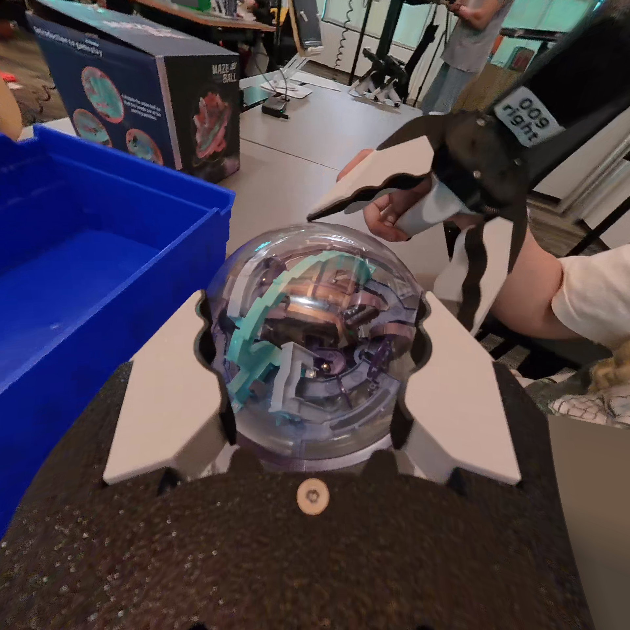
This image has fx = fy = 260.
[request] Range to the small shiny ball near (324,366) in mm? Leave out the unit.
[reply] 131
[request] Report the depth value at the maze ball near (313,341). (in mm) Leave out the unit.
[reply] 129
[request] Which object lies further away from the lens, the blue plastic bin near (85,255) or the grey table near (306,153)?
[reply] grey table
[request] Say the depth of the surface at (304,244). (in mm) Leave out the unit.
[reply] 148
[request] Of the dark game box near (143,102) and the person near (460,51), is the latter farther from the camera? True or false?
[reply] true
[request] Tell which is farther away: the surface at (258,79) or the surface at (508,47).
[reply] surface at (508,47)
[request] how far away is the small shiny ball near (324,366) from the dark game box near (143,102)
(in mm) Leave out the unit.
[reply] 402
